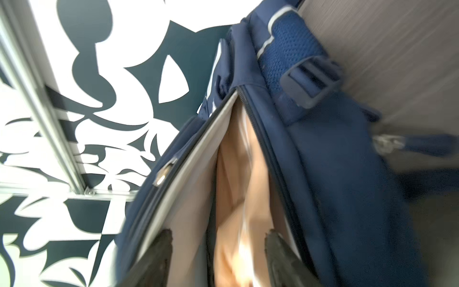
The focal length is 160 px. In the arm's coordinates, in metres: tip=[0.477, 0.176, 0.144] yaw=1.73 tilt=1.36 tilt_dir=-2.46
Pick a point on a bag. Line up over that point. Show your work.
Bag: at (263, 64)
Where the gripper would land: (220, 235)
Gap right in the picture: about 0.029 m
Gap up in the picture: about 0.131 m
Picture right, in the arm's axes = (cos(yaw), sin(yaw)) = (cos(1.73), sin(1.73)) = (-0.159, 0.987)
Picture up, in the arm's axes = (-sin(yaw), cos(yaw)) = (-0.987, -0.159)
Move = gap right * picture right + gap up * picture up = 0.029 * (-0.159, 0.987) + 0.131 * (-0.987, -0.159) = (-0.134, 0.008) m
Target = tip + move = (0.477, 0.176) + (-0.134, 0.008) = (0.343, 0.184) m
Distance to move = sqrt((-0.134)^2 + 0.008^2) = 0.134 m
Lined up before the move (within 0.02 m)? 0.134 >= 0.02, so no
